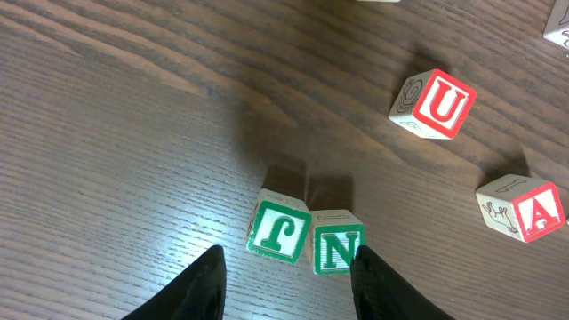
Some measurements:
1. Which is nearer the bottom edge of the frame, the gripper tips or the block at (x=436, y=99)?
The gripper tips
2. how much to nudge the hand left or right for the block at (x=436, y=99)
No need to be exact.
Right 8 cm
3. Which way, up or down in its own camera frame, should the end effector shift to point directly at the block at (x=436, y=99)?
Up
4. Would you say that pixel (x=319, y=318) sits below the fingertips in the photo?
Yes
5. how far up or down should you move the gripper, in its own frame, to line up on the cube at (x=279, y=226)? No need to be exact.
Down 3 cm
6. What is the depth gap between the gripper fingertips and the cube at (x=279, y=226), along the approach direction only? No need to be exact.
6 cm
